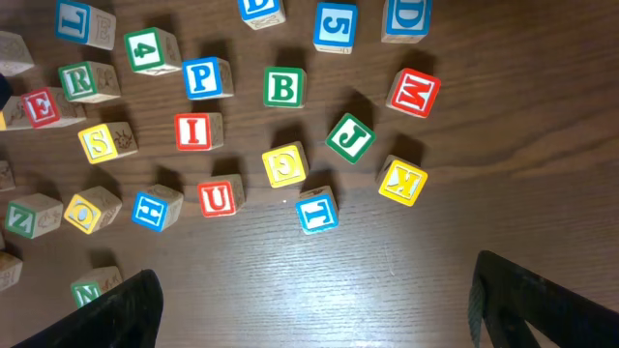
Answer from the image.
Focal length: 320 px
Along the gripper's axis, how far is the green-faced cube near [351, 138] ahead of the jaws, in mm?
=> 165 millimetres
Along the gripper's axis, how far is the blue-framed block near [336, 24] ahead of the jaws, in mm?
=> 185 millimetres
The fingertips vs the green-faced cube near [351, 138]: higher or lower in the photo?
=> lower
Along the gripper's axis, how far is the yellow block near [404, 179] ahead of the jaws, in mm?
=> 154 millimetres
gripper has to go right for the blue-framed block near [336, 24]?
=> yes
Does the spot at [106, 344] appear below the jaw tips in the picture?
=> yes
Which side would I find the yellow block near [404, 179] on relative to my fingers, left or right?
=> right
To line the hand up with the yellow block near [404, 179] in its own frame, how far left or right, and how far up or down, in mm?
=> right: 77 millimetres and down: 37 millimetres
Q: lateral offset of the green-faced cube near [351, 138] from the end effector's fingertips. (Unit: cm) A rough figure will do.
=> right: 3 centimetres
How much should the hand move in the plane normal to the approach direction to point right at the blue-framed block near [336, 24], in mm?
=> right: 21 millimetres and up: 75 millimetres
